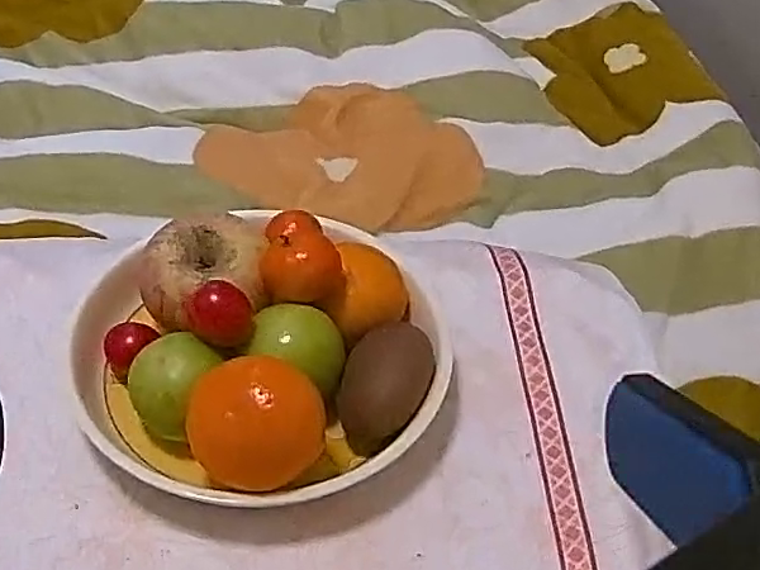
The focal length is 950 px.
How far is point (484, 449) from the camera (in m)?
0.459
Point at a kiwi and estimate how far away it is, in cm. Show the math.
Position in the image: (388, 379)
Edge pixels: (343, 373), (423, 400)
Size in pixels = √((423 - 343)² + (400 - 373)²) = 84 px
Physical size ≈ 4.1 cm
Distance from the camera = focal length × physical size / size in pixels = 950 × 4.1 / 84 = 46.4 cm
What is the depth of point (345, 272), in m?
0.487
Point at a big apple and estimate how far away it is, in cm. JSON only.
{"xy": [200, 252], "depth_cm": 48.4}
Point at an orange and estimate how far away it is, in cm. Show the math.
Position in the image: (255, 419)
Edge pixels: (185, 423), (326, 423)
Size in pixels = 326 - 185 = 141 px
Physical size ≈ 6.2 cm
Distance from the camera = focal length × physical size / size in pixels = 950 × 6.2 / 141 = 41.8 cm
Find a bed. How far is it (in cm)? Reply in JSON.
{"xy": [56, 39], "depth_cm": 107.9}
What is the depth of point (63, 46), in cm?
107.3
